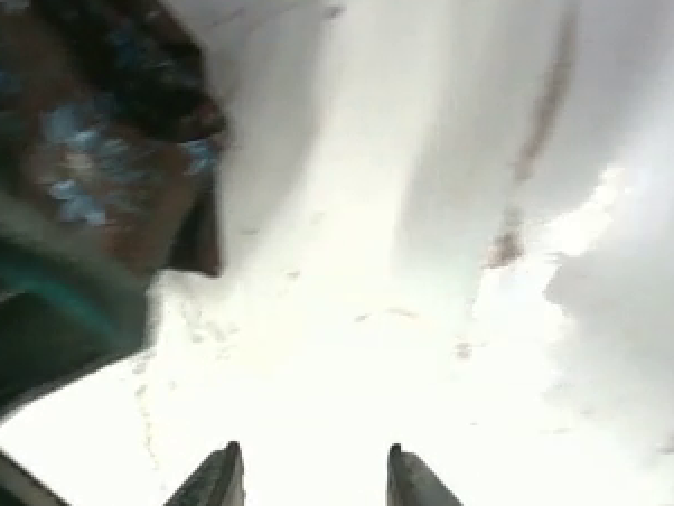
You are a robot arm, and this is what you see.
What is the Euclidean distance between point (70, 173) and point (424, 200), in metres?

0.074 meters

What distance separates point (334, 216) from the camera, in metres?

0.208 meters

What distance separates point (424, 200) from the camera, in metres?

0.192 meters

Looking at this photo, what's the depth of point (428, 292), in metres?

0.196 meters

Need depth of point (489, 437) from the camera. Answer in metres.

0.194 meters

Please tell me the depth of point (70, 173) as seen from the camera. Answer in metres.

0.182 meters

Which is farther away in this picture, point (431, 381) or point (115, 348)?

point (431, 381)

